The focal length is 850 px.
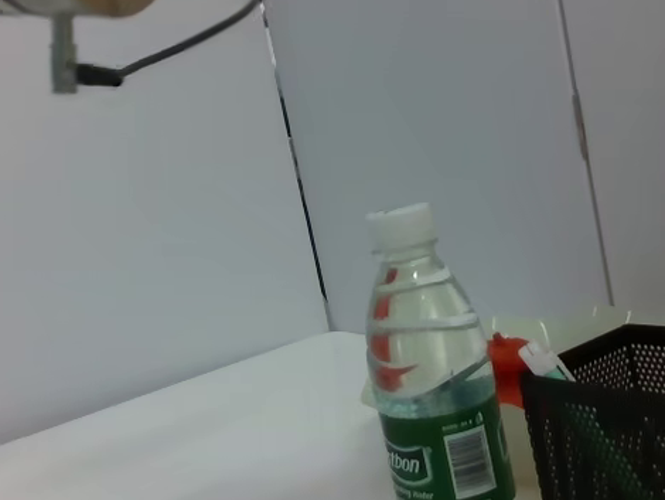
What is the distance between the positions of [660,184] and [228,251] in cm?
48.3

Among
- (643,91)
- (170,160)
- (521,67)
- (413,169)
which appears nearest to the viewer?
(643,91)

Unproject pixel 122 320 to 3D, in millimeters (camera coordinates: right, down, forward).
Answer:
(-219, 74, 889)

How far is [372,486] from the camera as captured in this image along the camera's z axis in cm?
54.5

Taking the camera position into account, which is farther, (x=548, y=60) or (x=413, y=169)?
(x=413, y=169)

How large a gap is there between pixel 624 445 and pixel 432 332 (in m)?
0.110

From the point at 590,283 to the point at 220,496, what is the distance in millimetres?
321

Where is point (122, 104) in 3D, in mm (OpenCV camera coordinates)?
(-216, -150, 879)

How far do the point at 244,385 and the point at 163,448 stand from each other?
150mm

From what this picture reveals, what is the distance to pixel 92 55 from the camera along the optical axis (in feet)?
2.830

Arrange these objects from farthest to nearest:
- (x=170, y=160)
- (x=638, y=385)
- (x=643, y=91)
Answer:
(x=170, y=160) > (x=643, y=91) > (x=638, y=385)

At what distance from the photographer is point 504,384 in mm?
530

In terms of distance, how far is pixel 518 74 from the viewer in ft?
2.208

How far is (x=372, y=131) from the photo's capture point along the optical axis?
841 millimetres

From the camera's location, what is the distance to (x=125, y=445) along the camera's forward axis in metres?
0.732

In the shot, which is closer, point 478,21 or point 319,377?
point 478,21

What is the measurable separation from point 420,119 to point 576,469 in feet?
1.596

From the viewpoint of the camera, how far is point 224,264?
3.074ft

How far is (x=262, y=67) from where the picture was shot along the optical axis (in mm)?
947

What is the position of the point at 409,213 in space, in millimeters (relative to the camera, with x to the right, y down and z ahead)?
(36, -17, 406)

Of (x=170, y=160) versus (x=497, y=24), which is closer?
(x=497, y=24)

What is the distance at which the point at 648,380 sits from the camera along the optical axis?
15.19 inches

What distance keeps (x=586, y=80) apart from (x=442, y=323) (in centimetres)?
29.9
